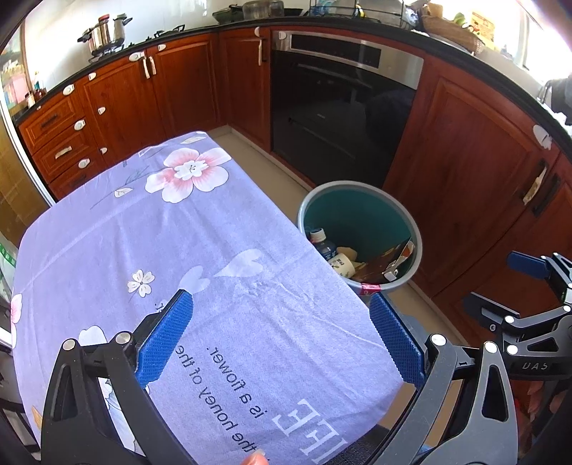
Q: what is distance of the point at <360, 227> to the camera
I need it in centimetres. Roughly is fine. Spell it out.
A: forty-eight centimetres
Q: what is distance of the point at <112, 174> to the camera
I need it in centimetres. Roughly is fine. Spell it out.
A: thirty-seven centimetres
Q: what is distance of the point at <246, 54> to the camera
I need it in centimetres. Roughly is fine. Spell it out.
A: seventy-seven centimetres
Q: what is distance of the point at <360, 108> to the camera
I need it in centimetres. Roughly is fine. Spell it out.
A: fifty-three centimetres
